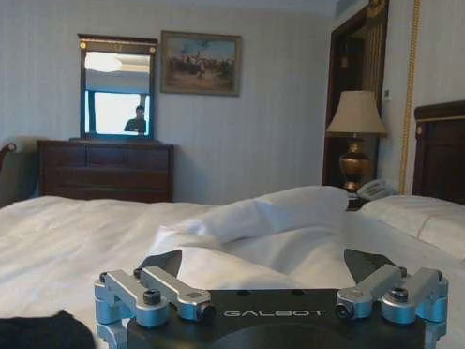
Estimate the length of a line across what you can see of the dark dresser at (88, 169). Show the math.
Physical size ~ 112.3 cm
Edges: (40, 168), (173, 172)
Size in the image = sqrt((173 - 40)**2 + (172 - 168)**2) = 133 px
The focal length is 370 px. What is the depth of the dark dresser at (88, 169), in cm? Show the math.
Distance from the camera = focal length * physical size / size in the image = 370 * 112.3 / 133 = 312.4 cm
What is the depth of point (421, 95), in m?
2.27
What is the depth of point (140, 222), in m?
1.38
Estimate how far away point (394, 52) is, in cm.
259.7
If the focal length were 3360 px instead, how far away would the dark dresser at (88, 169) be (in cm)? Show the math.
Distance from the camera = focal length * physical size / size in the image = 3360 * 112.3 / 133 = 2837.1 cm
